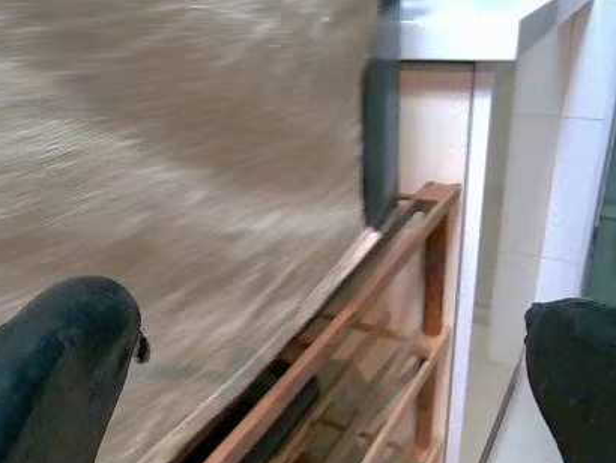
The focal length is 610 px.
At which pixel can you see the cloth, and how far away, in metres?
[86, 158], 0.223 metres

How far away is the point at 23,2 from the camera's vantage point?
19.3cm

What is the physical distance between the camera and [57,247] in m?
0.22

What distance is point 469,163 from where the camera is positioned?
64.8 cm

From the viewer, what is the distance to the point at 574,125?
1046 millimetres

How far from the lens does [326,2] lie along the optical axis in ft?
1.15

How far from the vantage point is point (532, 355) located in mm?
101

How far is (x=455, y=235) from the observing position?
677 millimetres

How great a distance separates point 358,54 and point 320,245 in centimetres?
12.9

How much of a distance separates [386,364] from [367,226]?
25.5cm

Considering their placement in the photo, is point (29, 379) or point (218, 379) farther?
point (218, 379)

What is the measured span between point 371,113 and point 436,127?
201mm

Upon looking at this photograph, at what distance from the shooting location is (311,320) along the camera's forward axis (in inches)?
17.39

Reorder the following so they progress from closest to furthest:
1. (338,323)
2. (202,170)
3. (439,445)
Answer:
(202,170) < (338,323) < (439,445)

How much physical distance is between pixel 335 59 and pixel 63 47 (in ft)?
0.66

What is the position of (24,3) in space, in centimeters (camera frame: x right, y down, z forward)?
(-9.1, -7.3, 19.3)

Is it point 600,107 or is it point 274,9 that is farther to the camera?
point 600,107

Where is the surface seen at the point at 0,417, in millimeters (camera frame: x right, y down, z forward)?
(-31, 19, 59)
